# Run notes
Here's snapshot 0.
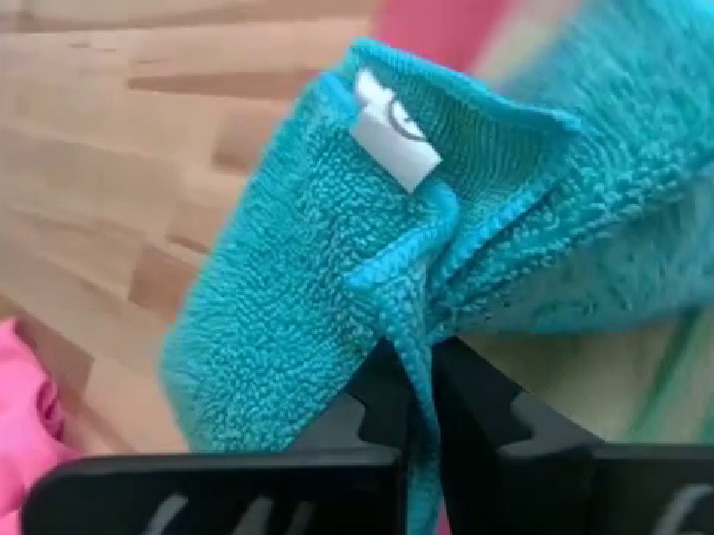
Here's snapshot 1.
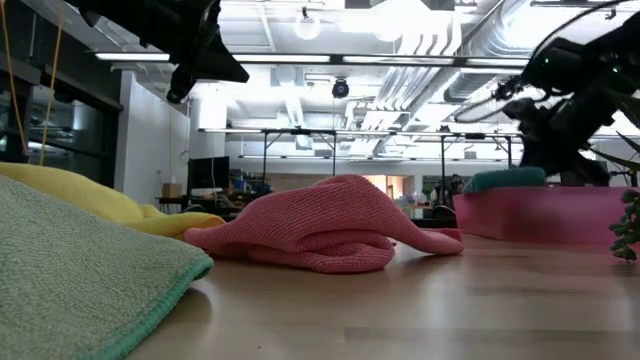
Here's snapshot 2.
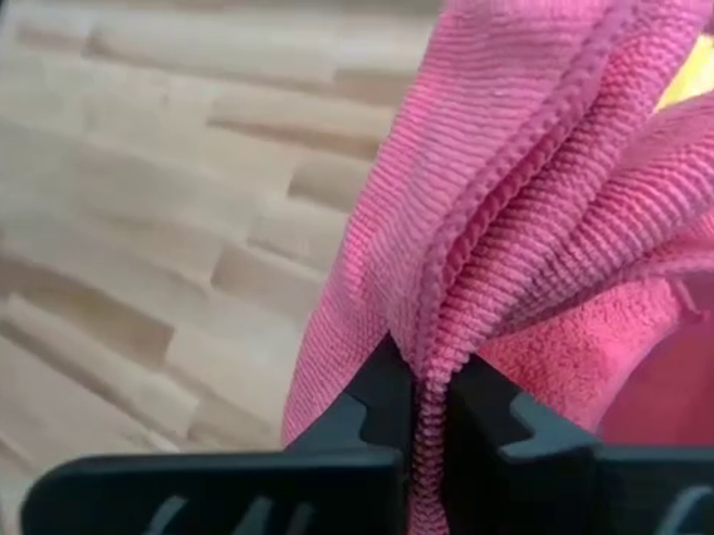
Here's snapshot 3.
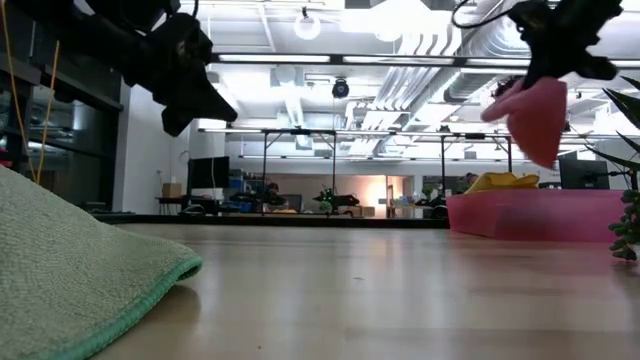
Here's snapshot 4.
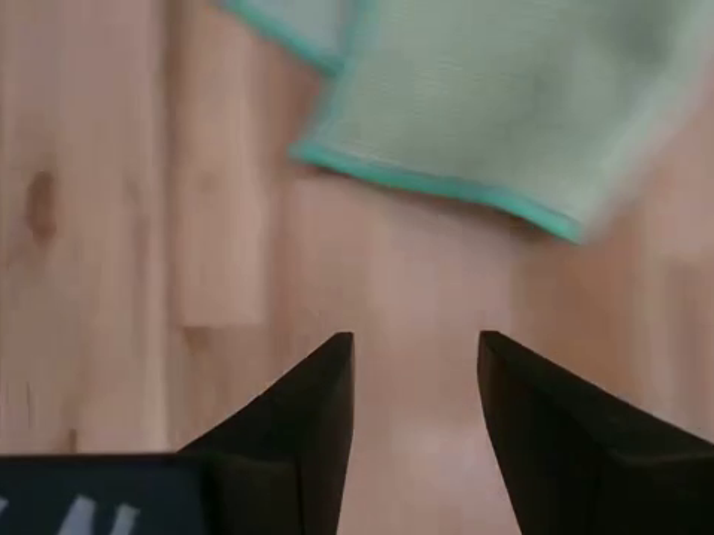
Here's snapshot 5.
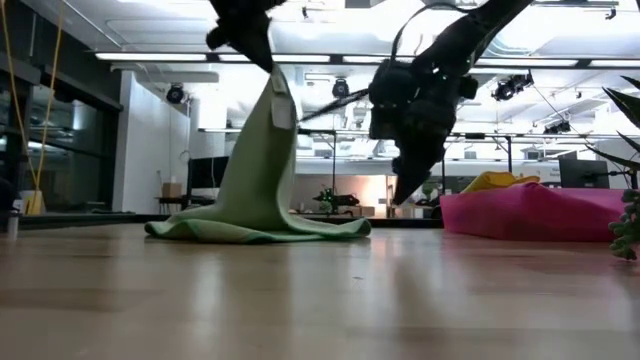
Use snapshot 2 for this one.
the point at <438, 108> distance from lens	96 mm
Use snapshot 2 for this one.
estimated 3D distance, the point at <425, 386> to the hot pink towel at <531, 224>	34 mm
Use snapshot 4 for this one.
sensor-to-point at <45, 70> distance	227 mm
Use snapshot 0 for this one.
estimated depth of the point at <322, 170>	115 mm
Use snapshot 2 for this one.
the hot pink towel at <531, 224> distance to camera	83 mm
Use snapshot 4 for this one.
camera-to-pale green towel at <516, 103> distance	156 mm
